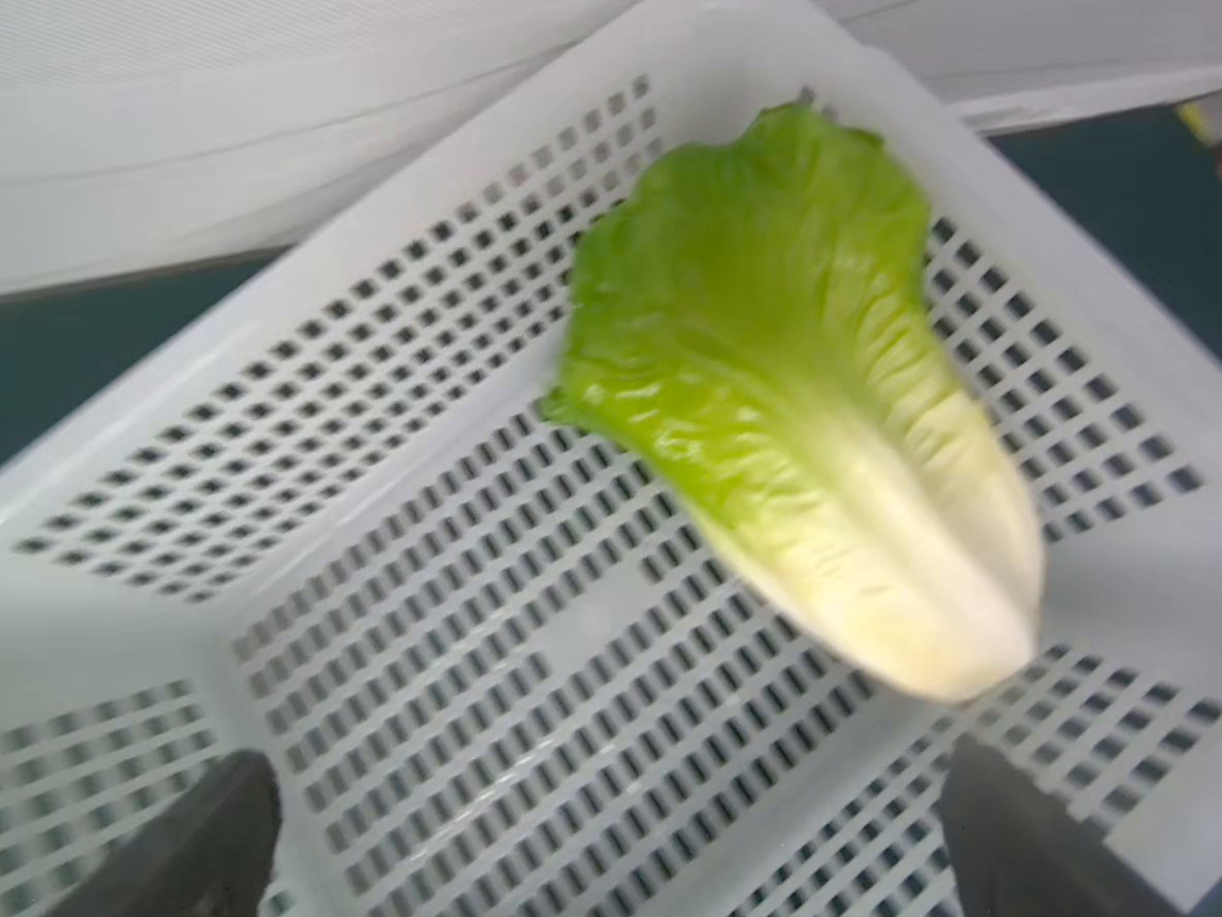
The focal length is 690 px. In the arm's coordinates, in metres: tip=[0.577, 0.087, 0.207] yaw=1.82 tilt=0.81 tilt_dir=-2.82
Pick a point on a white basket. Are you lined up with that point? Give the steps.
White basket: pixel (306, 556)
Spot straight below the gripper: (633, 709)
Offset right in the picture ≈ -0.139 m
Offset up in the picture ≈ 0.054 m
Picture right, in the arm's axes = (cos(yaw), sin(yaw)) = (cos(1.82), sin(1.82)) = (-0.247, 0.969)
Picture up, in the arm's axes = (-sin(yaw), cos(yaw)) = (-0.969, -0.247)
Move = offset right × picture right + offset up × picture up = -0.139 × (-0.247, 0.969) + 0.054 × (-0.969, -0.247) = (-0.018, -0.148) m
Target = tip + move = (0.577, 0.087) + (-0.018, -0.148) = (0.559, -0.061) m
Distance to move = √((-0.018)² + (-0.148)²) = 0.149 m
Lined up (within 0.02 m)? 0.149 ≥ 0.02, so no
